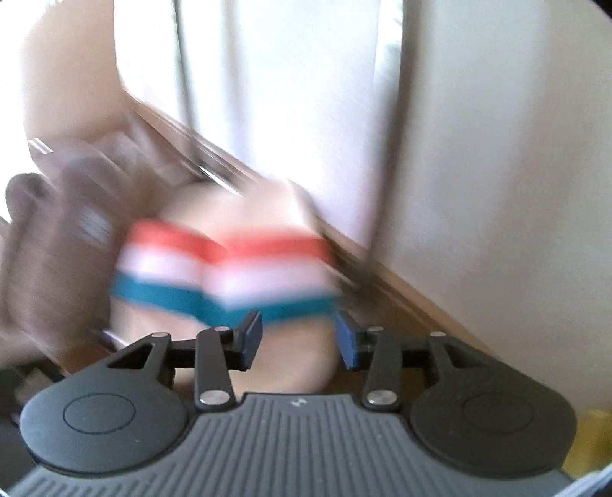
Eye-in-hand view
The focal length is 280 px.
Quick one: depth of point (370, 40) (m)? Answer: 0.154 m from the camera.
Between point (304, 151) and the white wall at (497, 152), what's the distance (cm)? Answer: That's roughly 18.4 cm.
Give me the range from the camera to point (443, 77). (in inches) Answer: The depth is 5.1 in.
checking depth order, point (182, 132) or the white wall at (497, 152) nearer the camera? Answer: Closer: the white wall at (497, 152)
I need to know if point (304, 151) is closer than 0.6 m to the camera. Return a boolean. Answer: True
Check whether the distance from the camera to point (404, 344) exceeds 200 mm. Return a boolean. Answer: False
